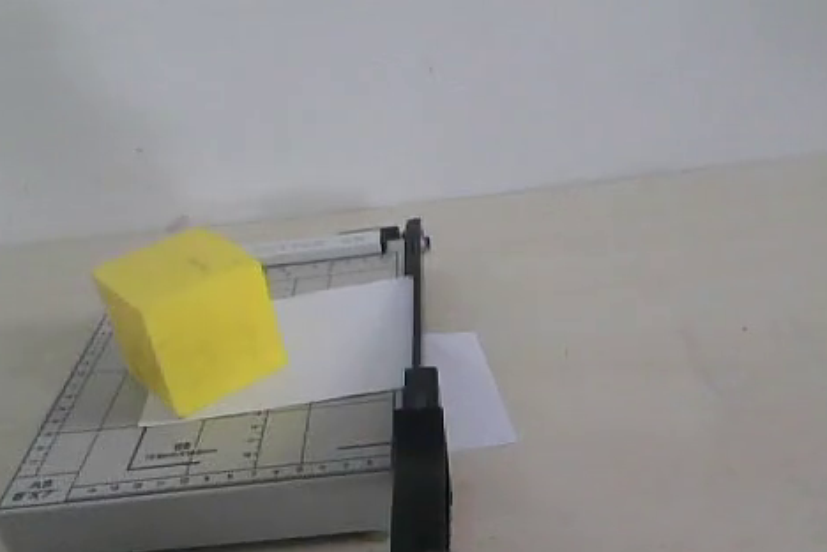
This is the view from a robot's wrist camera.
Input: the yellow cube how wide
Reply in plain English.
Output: Somewhere near 80 mm.
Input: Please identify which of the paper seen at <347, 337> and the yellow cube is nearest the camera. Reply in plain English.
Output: The yellow cube, it seems.
